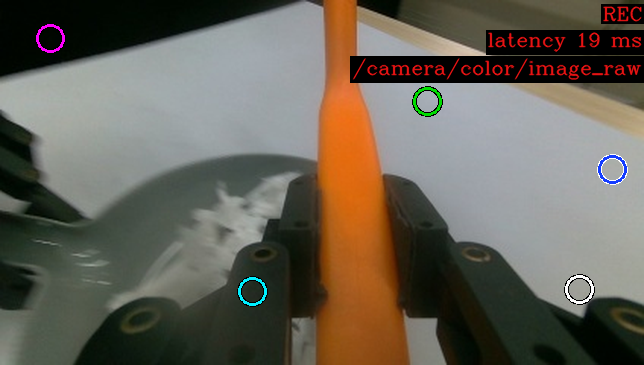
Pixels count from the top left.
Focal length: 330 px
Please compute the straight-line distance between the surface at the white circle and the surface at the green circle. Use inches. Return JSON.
{"estimate_in": 7.7}

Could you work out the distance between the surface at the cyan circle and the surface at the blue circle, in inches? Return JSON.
{"estimate_in": 11.9}

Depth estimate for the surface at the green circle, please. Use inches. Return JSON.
{"estimate_in": 12.4}

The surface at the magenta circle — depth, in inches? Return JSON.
{"estimate_in": 19.6}

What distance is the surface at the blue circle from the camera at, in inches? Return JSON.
{"estimate_in": 9.8}

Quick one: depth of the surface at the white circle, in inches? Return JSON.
{"estimate_in": 7.1}

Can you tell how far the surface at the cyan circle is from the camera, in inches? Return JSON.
{"estimate_in": 2.4}

